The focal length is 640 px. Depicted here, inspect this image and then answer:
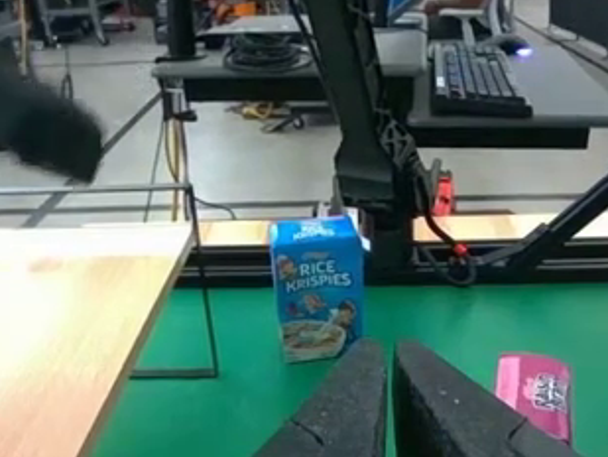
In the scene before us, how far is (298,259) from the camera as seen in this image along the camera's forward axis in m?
0.525

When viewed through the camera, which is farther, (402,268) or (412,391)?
(402,268)

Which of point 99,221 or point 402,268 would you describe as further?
point 99,221

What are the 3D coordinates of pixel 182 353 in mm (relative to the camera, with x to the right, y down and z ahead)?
(-112, 115, 588)

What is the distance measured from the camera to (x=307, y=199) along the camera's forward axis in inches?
116.45

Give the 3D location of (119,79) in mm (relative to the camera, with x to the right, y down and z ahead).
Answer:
(-1333, -1071, 4709)

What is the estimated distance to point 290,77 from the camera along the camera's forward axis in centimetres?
104.2

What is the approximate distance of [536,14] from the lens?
635.2 centimetres

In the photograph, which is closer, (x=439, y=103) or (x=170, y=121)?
(x=439, y=103)

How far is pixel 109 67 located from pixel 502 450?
5.271 meters

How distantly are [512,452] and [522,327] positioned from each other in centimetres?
56.4

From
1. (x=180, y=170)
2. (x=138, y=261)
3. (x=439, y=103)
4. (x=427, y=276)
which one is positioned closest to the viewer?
(x=138, y=261)

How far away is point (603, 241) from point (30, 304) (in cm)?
58.3

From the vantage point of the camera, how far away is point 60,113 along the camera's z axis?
0.217 meters

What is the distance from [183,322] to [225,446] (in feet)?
0.590

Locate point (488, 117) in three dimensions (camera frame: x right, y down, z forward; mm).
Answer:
(294, -176, 1007)

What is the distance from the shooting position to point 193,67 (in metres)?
1.080

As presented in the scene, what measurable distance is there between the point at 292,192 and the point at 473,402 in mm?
2992

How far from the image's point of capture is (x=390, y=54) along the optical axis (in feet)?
3.658

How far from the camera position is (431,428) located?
7.5 centimetres

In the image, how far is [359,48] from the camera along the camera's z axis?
52.7 centimetres

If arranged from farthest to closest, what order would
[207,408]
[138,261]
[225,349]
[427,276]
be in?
[427,276]
[225,349]
[207,408]
[138,261]

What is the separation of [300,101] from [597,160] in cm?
263.2
